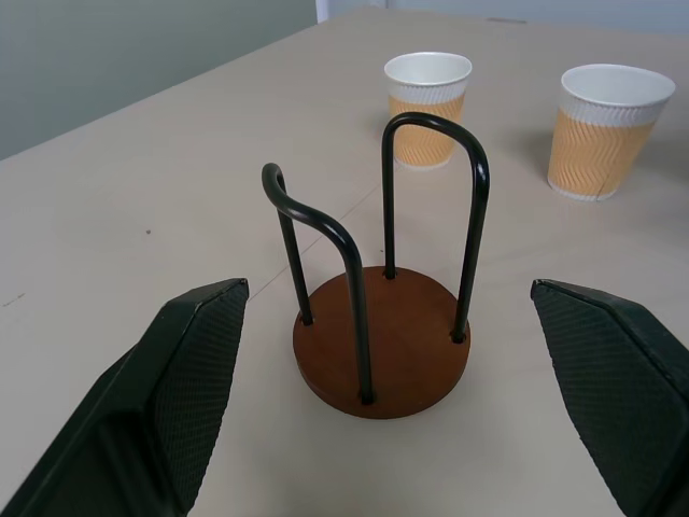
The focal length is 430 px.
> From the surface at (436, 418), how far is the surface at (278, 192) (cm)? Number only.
14.7
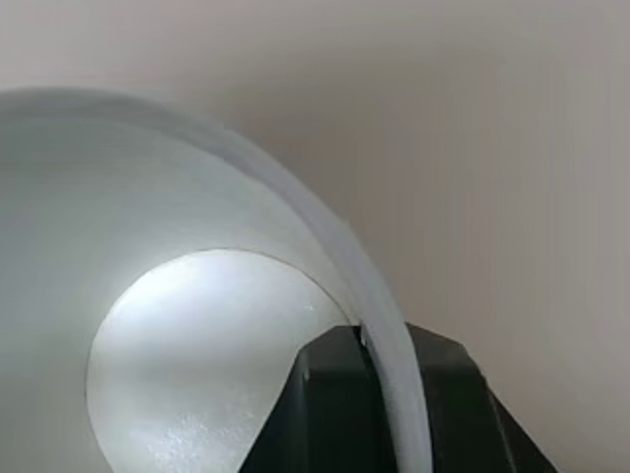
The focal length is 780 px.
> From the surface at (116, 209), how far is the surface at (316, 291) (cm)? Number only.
3.4
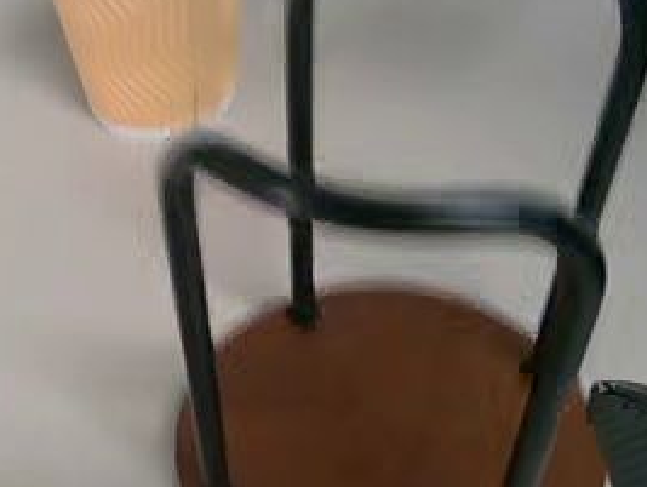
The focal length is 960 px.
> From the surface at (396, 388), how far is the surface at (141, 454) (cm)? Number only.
6.8
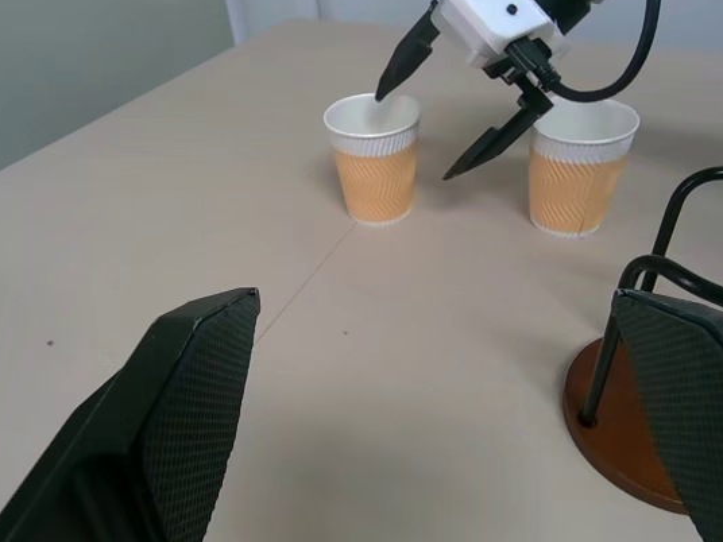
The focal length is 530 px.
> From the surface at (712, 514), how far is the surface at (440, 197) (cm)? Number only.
37.5
